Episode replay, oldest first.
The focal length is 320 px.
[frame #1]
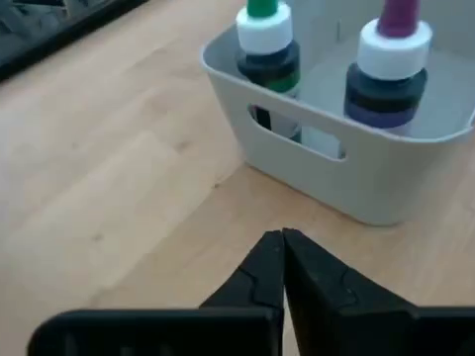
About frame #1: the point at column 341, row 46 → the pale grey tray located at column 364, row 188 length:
7 in
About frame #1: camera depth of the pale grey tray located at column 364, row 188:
6 in
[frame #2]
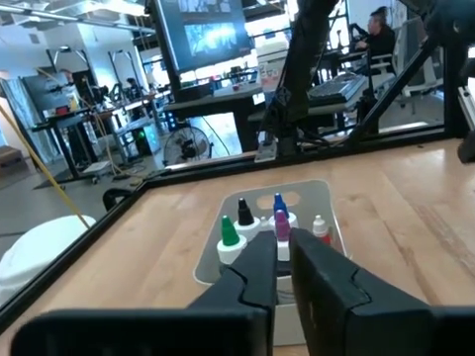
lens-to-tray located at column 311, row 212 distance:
17 in
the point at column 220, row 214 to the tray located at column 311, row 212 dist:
5 in
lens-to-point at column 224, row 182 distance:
29 in
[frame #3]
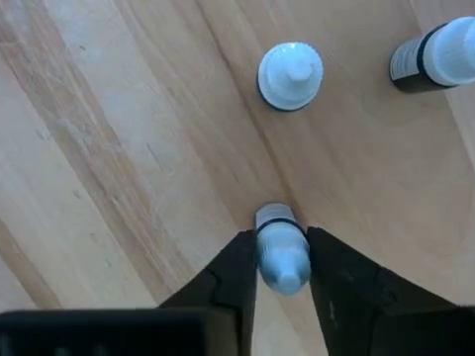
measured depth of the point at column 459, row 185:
5 in
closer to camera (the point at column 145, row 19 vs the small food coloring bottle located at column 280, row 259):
the small food coloring bottle located at column 280, row 259
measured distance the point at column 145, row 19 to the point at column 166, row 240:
3 in
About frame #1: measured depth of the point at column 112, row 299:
8 in
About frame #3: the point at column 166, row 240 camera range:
5 in
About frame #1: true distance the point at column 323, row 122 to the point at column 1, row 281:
9 in
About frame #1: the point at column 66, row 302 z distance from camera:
8 in
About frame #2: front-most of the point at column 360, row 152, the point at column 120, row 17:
the point at column 360, row 152
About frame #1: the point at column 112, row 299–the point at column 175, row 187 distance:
3 in
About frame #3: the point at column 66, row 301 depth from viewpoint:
5 in
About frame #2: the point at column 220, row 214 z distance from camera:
16 in
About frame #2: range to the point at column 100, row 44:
195 in
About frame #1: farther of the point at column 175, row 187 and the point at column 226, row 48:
the point at column 175, row 187
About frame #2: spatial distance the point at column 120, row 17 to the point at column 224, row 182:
205 in
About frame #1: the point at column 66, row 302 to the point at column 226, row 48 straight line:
7 in
